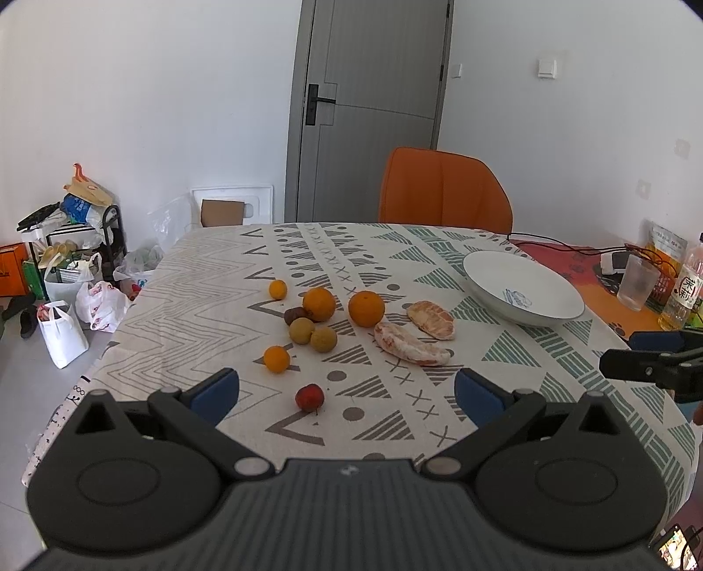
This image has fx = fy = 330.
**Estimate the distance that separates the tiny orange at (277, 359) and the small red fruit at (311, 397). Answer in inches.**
2.2 in

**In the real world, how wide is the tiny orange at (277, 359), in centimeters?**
2.6 cm

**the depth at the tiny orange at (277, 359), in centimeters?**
29.2 cm

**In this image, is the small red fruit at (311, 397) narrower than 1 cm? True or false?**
false

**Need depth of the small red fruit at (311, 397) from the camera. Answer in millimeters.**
254 mm

